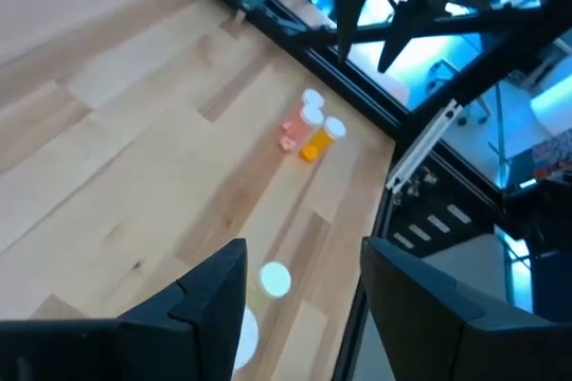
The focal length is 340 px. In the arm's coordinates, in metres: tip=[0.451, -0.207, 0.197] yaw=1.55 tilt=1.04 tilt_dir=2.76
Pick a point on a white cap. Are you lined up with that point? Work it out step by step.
White cap: at (336, 130)
Spot straight below the gripper: (150, 346)
Gap right in the picture ≈ 0.144 m
Gap up in the picture ≈ 0.228 m
Picture right, in the arm's axes = (cos(yaw), sin(yaw)) = (cos(1.55), sin(1.55)) = (0.021, 1.000)
Picture up, in the arm's axes = (-sin(yaw), cos(yaw)) = (-1.000, 0.021)
Move = gap right × picture right + gap up × picture up = 0.144 × (0.021, 1.000) + 0.228 × (-1.000, 0.021) = (-0.225, 0.149) m
Goal = tip + move = (0.451, -0.207) + (-0.225, 0.149) = (0.226, -0.058) m
Length of the move = √((-0.225)² + 0.149²) = 0.270 m
Lined up (within 0.02 m)? 0.270 ≥ 0.02, so no
